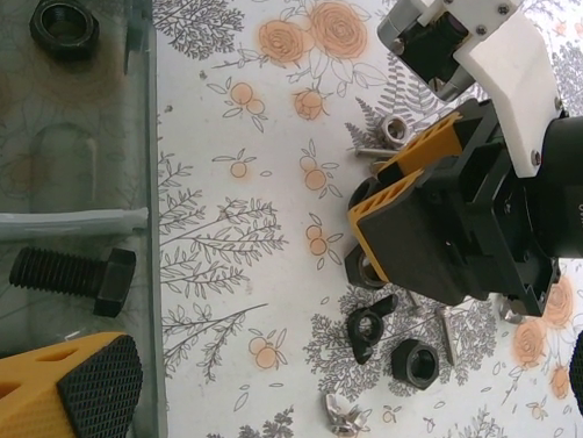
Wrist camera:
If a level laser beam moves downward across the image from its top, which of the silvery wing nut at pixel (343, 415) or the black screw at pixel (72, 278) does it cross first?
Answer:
The black screw.
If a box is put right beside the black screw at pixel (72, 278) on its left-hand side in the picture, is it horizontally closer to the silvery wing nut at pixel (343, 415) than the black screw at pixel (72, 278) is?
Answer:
No.
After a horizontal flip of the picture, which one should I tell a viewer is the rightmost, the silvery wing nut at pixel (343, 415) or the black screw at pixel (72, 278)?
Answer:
The black screw.
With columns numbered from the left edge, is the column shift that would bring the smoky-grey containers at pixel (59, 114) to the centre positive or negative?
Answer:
Positive.
